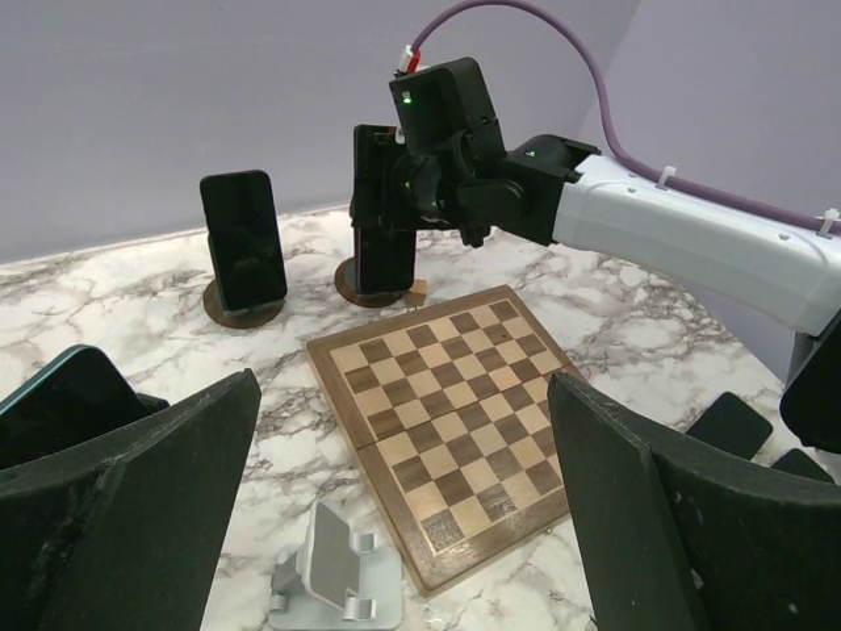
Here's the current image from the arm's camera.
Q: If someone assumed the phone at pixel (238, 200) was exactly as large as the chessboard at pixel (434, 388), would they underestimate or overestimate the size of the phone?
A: Overestimate.
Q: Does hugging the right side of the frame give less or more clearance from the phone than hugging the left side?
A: More.
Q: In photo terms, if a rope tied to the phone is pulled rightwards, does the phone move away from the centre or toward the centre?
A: Toward the centre.
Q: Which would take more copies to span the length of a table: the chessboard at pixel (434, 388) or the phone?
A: The phone.
